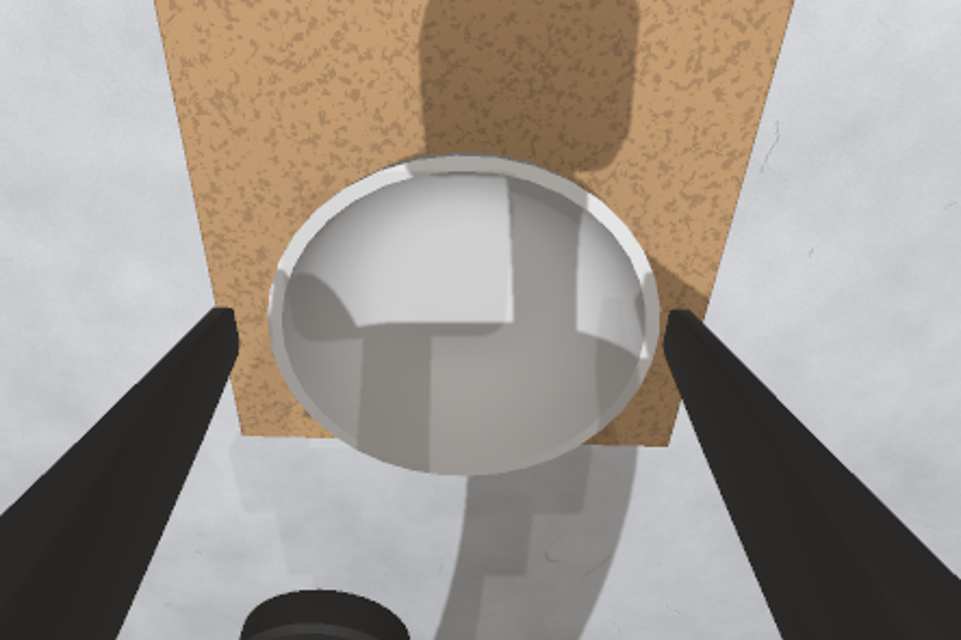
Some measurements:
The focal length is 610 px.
is it lined up with the box located at column 463, row 64 within 50 mm or not
Answer:
Yes
Looking through the gripper camera, what's the vertical distance between the gripper's aim line and the surface at column 888, row 5? Roughly is fine.
Answer:
41 mm up
Need the vertical delta between the gripper's pointing axis and the surface at column 385, row 391 in tool coordinates. Roughly is fine.
Answer:
46 mm down
How much farther forward along the approach axis is the box located at column 463, row 64 than the fingertips? Roughly is fine.
Answer:
50 mm
Compute the lateral displacement of the surface at column 385, row 391 from the center of the fingertips. Roughly is fine.
Answer:
18 mm to the left
Given the gripper's current pointing direction, how far ahead of the fingertips is the bowl located at column 463, row 315? Roughly is fine.
Answer:
47 mm
